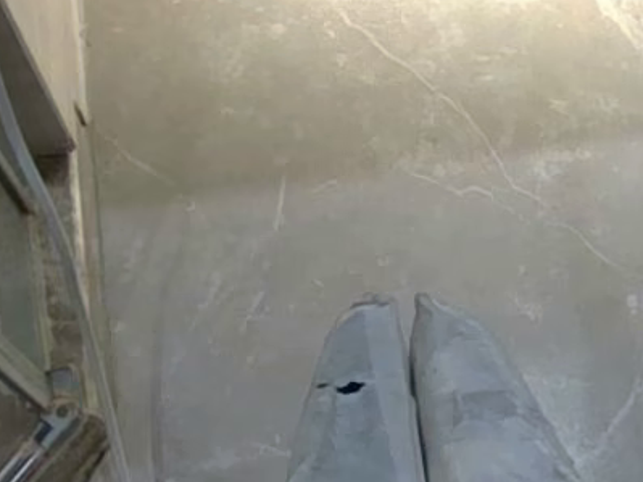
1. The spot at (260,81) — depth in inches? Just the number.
28.2
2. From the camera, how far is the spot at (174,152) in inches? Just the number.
27.2
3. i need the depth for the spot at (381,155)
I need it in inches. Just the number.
27.5
